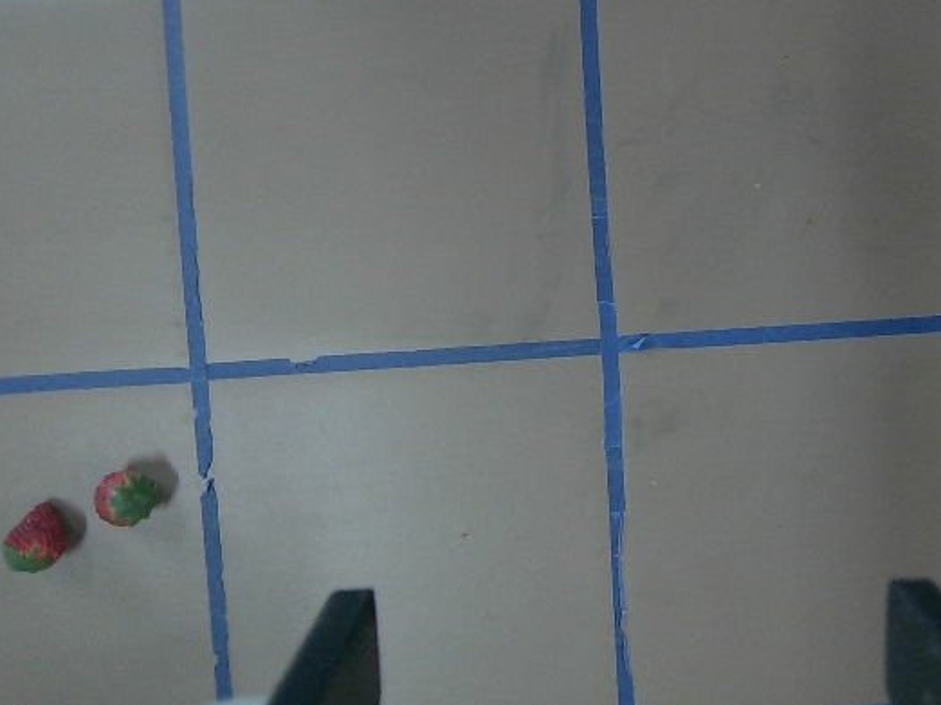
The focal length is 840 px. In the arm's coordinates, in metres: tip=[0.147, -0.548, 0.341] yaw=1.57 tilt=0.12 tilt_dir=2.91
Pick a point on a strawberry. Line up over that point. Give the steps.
Strawberry: at (38, 541)
Spot straight below the gripper: (575, 406)
Gap right in the image: about -0.307 m
Gap up in the image: about -0.067 m
Image right, in the arm's axes = (cos(yaw), sin(yaw)) = (cos(1.57), sin(1.57)) = (0.001, 1.000)
Image up, in the arm's axes = (-sin(yaw), cos(yaw)) = (-1.000, 0.001)
Move = gap right * image right + gap up * image up = -0.307 * (0.001, 1.000) + (-0.067) * (-1.000, 0.001) = (0.067, -0.307) m
Target = tip + move = (0.147, -0.548) + (0.067, -0.307) = (0.214, -0.855) m
Length of the move = sqrt(0.067^2 + (-0.307)^2) = 0.314 m
Lined up already (within 0.02 m)? 0.314 >= 0.02, so no
